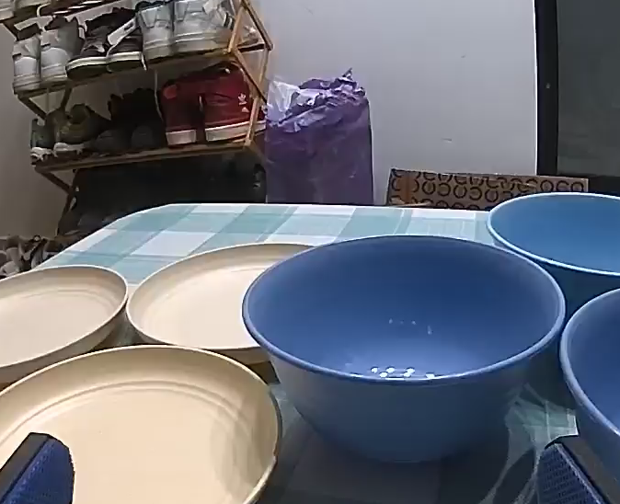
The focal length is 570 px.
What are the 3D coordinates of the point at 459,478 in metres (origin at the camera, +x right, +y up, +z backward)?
(0.078, -0.117, -0.270)

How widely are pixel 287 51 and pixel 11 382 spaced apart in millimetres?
1194

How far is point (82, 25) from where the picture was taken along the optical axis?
1420 mm

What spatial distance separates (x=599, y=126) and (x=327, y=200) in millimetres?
1211

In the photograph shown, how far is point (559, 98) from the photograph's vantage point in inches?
71.05

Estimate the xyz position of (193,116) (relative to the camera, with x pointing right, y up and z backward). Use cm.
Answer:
(-26.5, 31.3, -125.3)

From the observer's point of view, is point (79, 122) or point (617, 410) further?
point (79, 122)

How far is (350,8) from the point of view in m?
1.292

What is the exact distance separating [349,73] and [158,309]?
38.39 inches

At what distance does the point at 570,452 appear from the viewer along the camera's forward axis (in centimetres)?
9.5

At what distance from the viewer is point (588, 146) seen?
183.8 cm

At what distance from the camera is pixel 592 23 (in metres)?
1.662

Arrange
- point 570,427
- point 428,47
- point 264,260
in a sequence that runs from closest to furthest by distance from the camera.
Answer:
point 570,427
point 264,260
point 428,47

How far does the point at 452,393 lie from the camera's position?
8.58 inches

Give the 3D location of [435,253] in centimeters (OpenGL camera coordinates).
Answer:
(8.1, -0.1, -35.8)

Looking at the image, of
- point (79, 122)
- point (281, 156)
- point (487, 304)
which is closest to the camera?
point (487, 304)

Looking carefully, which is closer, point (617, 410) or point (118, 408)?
point (617, 410)

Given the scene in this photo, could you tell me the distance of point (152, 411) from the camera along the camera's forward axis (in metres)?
0.331

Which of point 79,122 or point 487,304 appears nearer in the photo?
point 487,304

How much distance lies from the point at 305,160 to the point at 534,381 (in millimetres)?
843

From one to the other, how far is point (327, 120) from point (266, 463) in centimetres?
90.8

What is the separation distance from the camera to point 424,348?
13.73 inches

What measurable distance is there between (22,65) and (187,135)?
1.659 ft
